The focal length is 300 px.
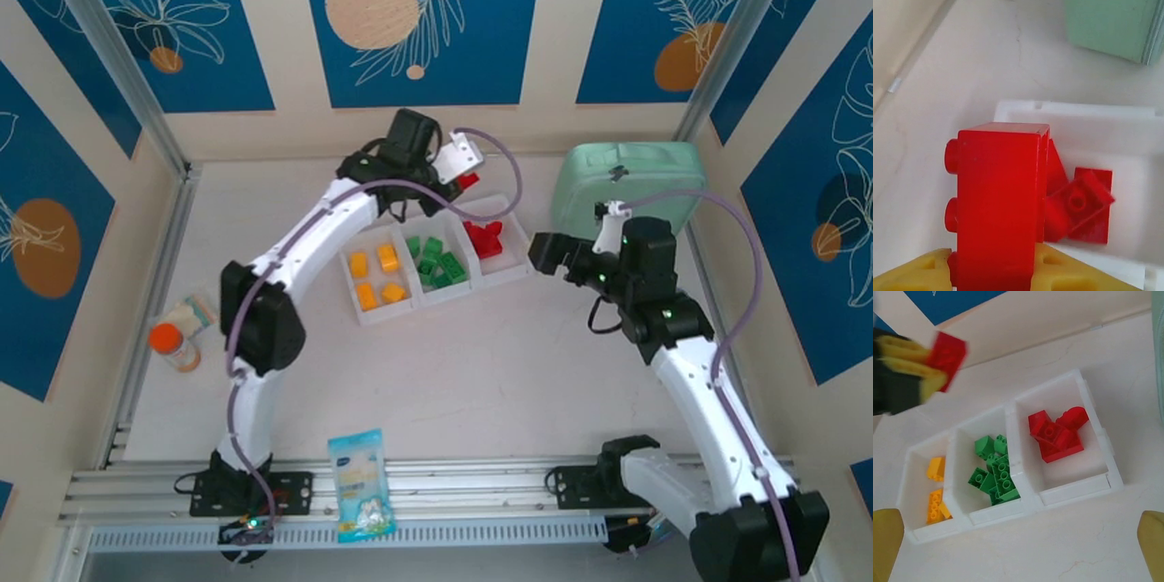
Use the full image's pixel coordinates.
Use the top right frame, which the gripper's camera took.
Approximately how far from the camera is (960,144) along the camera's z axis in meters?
0.072

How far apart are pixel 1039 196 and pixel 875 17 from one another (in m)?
0.378

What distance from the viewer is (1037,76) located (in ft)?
1.158

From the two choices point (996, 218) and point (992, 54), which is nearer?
point (996, 218)

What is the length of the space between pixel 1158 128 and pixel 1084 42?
12.5cm

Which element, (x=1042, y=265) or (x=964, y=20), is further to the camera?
(x=964, y=20)

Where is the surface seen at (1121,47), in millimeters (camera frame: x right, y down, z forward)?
(95, -92, 297)

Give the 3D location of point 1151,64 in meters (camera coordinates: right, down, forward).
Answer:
(0.137, -0.084, 0.330)

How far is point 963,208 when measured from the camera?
0.073m

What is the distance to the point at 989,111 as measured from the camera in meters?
0.349

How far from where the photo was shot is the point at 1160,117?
0.230 m

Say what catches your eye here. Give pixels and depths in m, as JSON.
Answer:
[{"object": "mint-green case", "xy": [1125, 7], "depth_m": 0.249}, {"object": "red brick", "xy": [997, 229], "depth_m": 0.073}]

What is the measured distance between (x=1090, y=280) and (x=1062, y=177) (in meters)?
0.204

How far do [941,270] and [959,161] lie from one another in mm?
28

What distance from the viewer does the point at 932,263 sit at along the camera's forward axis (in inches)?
3.05

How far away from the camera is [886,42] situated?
38.8 centimetres

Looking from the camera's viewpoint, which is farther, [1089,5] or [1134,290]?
[1089,5]

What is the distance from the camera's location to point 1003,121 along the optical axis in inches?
10.00
